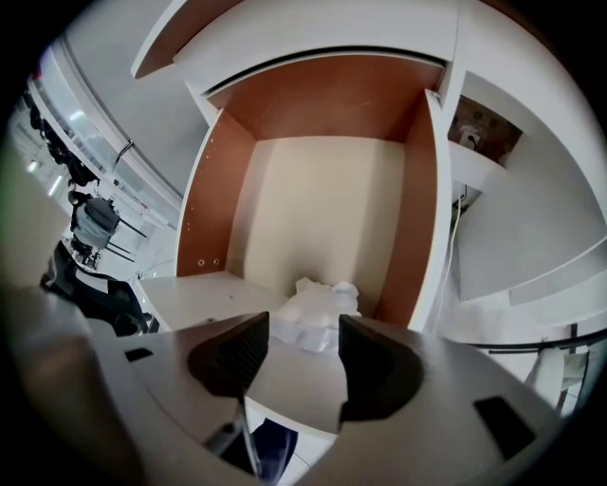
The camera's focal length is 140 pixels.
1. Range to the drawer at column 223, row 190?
approx. 21.8 cm
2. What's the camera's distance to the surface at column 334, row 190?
approx. 20.4 cm
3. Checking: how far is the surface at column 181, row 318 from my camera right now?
approx. 10.1 cm
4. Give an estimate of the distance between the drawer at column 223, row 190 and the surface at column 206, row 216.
approx. 5.4 cm
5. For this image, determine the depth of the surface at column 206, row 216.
approx. 20.2 cm
